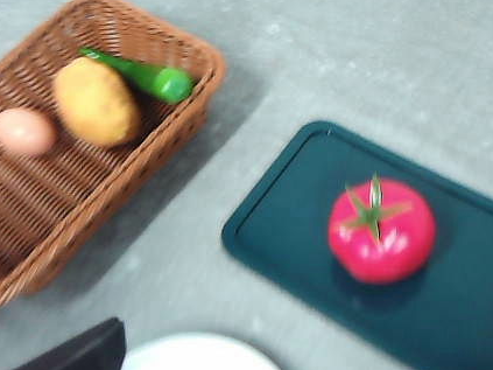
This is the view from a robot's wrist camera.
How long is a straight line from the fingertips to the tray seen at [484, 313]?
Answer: 31.8 cm.
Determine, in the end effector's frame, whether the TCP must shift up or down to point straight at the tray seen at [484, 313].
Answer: Down.
